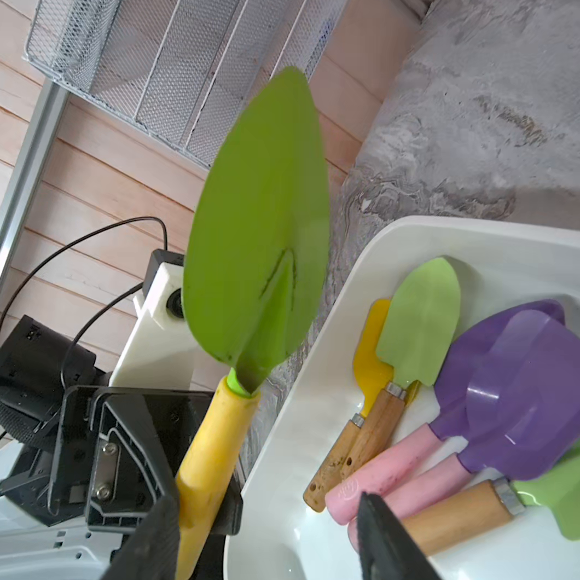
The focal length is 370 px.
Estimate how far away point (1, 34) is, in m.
0.497
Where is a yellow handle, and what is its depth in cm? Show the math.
Position in the image: (203, 476)
Opposite edges: (176, 472), (225, 491)
Size in pixels = sqrt((225 - 176)**2 + (491 - 472)**2) = 53 px
Physical size ~ 2.1 cm
Distance = focal length * physical size / size in pixels = 370 * 2.1 / 53 = 14.7 cm
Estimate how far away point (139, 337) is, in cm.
20.4
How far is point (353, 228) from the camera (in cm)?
50.9
